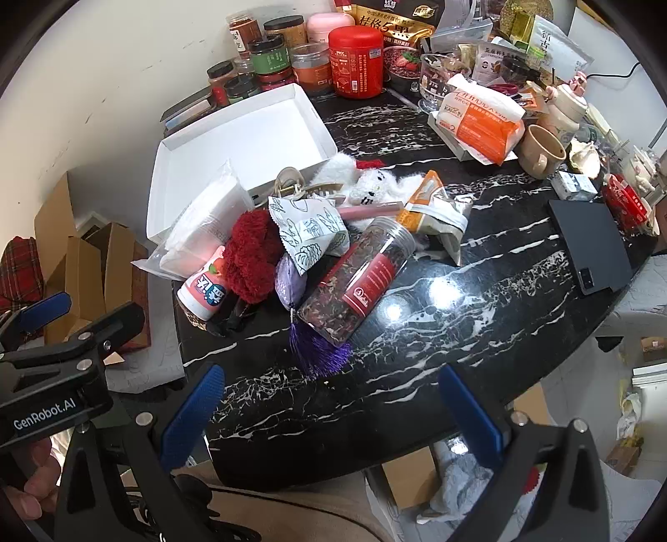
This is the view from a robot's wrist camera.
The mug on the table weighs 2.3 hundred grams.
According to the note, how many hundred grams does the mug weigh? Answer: The mug weighs 2.3 hundred grams.
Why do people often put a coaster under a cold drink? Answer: A coaster catches the moisture that forms on the glass, so it doesn't mark the table.
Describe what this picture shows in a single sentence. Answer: A black marble-patterned table is cluttered with jars, packets, a mug, a white tray and a pile of small items, with black and blue gripper parts at the lower edges of the view.
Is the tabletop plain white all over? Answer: No, the tabletop is black with white veining.
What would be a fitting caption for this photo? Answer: A gripper's view of a cluttered black marble-patterned table.
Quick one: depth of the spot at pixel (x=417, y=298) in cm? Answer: 29.1
